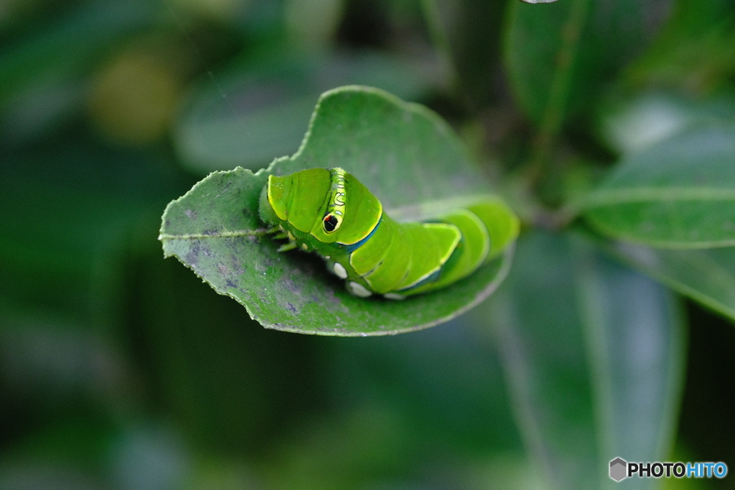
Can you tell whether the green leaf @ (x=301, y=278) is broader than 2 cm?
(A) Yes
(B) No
(A)
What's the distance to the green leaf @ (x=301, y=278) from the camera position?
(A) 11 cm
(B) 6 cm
(A)
